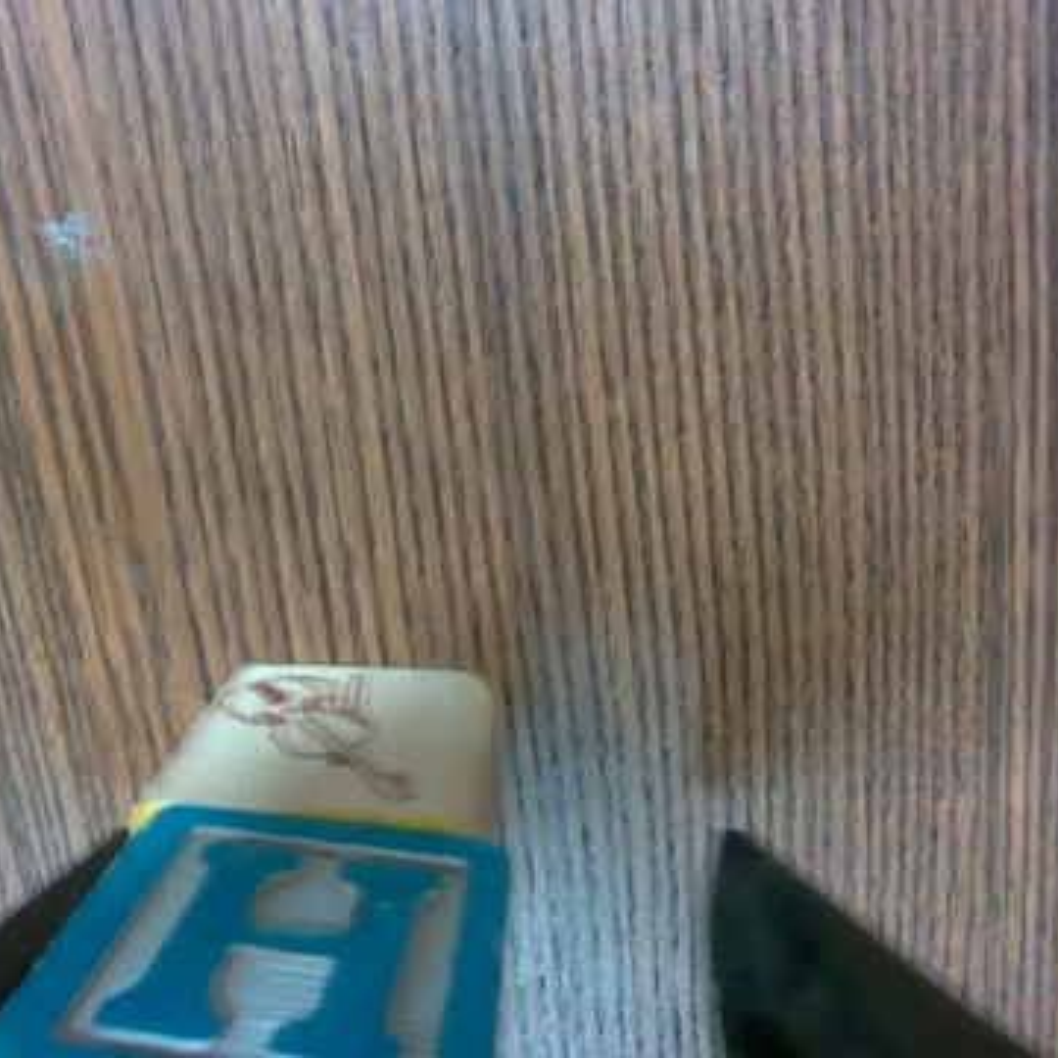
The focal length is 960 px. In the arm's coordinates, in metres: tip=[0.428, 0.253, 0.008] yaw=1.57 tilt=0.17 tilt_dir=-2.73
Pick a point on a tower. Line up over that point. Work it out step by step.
Tower: pixel (304, 771)
Going straight down, the gripper lands at: (446, 770)
Gap right in the image ≈ -0.011 m
Gap up in the image ≈ 0.014 m
Image right, in the arm's axes = (cos(yaw), sin(yaw)) = (cos(1.57), sin(1.57)) = (0.001, 1.000)
Image up, in the arm's axes = (-sin(yaw), cos(yaw)) = (-1.000, 0.001)
Move = gap right × image right + gap up × image up = -0.011 × (0.001, 1.000) + 0.014 × (-1.000, 0.001) = (-0.014, -0.011) m
New position = tip + move = (0.428, 0.253) + (-0.014, -0.011) = (0.414, 0.242) m
Length of the move = √((-0.014)² + (-0.011)²) = 0.018 m
Lined up before moving (within 0.02 m)? 0.018 < 0.02, so yes
